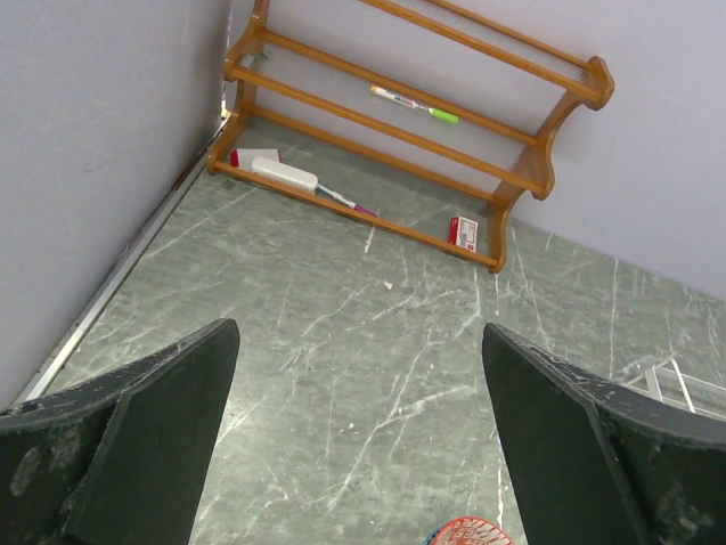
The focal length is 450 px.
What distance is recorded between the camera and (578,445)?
8.1 cm

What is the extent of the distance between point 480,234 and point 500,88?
0.796 feet

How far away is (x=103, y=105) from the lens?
42.4cm

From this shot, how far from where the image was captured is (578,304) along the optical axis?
0.769 metres

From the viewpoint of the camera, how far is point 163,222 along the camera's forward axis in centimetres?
60.7

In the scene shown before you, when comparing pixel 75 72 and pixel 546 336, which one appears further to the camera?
pixel 546 336

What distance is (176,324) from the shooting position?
1.718ft

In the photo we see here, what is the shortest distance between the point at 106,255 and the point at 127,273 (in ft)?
0.100

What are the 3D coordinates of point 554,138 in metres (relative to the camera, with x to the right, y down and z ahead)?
(0.301, -0.210, 0.698)

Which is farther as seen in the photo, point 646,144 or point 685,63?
point 646,144

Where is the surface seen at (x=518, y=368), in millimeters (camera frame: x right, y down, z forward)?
(40, 25, 114)

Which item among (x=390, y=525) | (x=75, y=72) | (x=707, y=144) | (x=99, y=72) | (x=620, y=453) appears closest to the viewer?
(x=620, y=453)

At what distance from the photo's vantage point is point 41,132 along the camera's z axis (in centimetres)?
35.5

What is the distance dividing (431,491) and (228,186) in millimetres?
507

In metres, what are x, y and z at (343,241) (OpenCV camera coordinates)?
(-0.030, -0.048, 0.687)

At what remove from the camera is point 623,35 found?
2.012 ft

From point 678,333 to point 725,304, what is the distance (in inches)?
8.19

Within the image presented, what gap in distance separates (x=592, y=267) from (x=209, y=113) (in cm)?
74.0

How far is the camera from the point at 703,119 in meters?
0.672

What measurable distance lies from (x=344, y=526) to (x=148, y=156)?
48.8 cm

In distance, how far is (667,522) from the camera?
61 mm

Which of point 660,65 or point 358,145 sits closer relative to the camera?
point 660,65

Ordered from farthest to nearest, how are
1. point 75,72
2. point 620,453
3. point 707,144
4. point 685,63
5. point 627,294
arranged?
point 627,294
point 707,144
point 685,63
point 75,72
point 620,453
